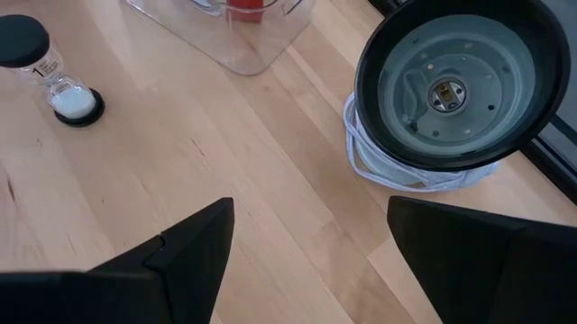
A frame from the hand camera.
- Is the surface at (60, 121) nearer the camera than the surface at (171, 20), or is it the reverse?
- Looks like the surface at (60, 121).
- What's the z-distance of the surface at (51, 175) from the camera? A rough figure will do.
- Somewhere near 11 inches.
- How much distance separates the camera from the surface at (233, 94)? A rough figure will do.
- Around 13 inches.
